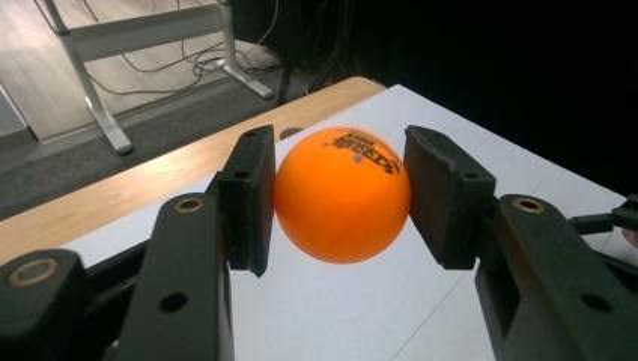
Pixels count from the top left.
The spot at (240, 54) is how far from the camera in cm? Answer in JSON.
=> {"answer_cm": 221.9}
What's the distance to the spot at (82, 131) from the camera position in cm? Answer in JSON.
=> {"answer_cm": 154.1}
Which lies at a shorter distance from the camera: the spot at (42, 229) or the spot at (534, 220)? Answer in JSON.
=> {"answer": "spot at (534, 220)"}
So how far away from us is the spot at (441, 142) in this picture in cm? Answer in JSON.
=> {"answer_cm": 9.9}
